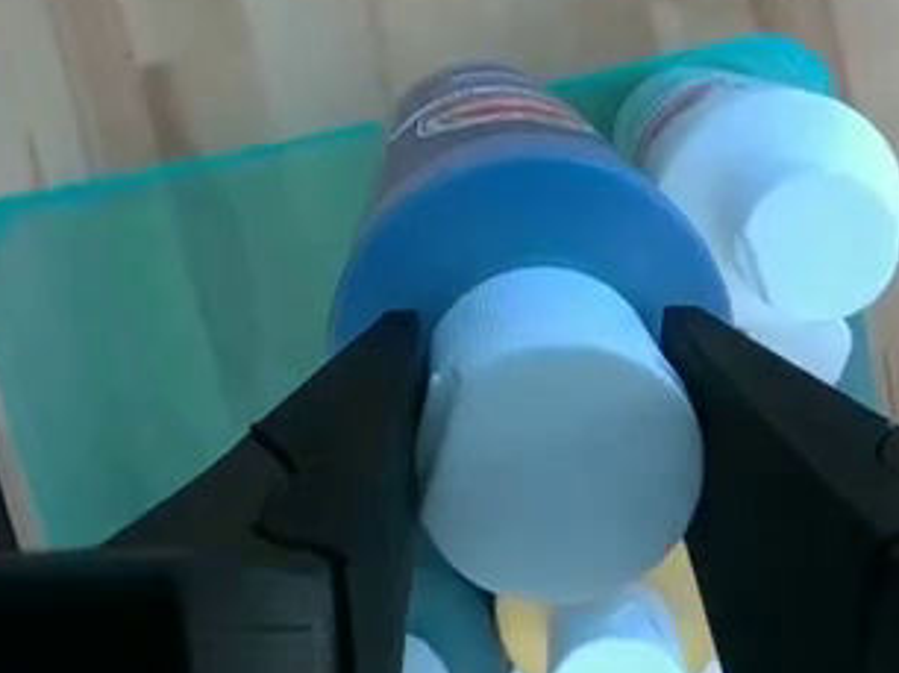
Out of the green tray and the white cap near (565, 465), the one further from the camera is the green tray.
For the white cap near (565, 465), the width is 2.4 centimeters.
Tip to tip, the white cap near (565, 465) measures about 3.3 centimeters.
